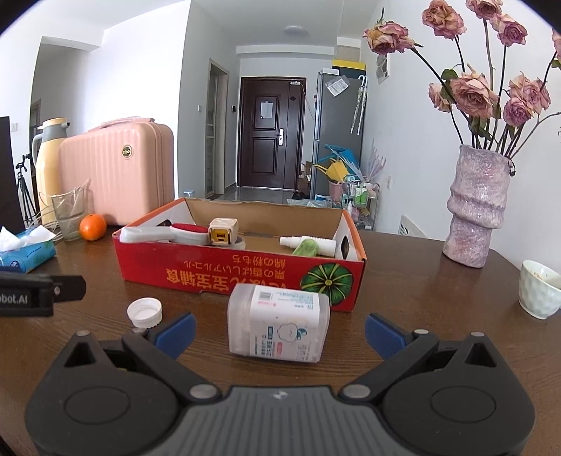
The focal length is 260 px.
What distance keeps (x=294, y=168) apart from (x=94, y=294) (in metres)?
4.537

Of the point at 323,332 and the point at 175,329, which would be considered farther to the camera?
the point at 323,332

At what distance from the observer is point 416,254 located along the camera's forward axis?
483 millimetres

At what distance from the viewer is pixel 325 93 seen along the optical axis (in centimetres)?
249.3

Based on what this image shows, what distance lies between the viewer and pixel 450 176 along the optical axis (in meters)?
0.861

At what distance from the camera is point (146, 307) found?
0.260 m

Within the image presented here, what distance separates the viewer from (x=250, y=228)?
51.0cm

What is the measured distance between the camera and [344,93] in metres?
2.457

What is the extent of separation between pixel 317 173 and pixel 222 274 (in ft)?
9.213

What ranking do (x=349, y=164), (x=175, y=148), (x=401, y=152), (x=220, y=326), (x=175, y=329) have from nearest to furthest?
1. (x=175, y=329)
2. (x=220, y=326)
3. (x=401, y=152)
4. (x=349, y=164)
5. (x=175, y=148)

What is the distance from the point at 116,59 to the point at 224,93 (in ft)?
6.029

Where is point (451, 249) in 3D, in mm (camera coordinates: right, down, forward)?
(355, -8, 464)

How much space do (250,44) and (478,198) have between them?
15.144ft

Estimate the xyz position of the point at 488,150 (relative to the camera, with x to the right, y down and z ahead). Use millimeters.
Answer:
(384, -191, 339)

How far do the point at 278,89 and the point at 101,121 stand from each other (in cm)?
296.0

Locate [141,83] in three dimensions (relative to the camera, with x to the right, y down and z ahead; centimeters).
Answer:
(-155.7, -190.3, 214.9)

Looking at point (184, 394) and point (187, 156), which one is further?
point (187, 156)

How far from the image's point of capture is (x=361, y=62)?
8.548ft

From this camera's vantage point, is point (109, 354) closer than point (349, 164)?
Yes

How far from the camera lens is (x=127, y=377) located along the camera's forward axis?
0.054 m

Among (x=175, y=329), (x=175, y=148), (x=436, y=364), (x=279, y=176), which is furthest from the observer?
(x=279, y=176)

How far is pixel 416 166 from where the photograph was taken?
1217mm

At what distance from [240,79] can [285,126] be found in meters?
1.250
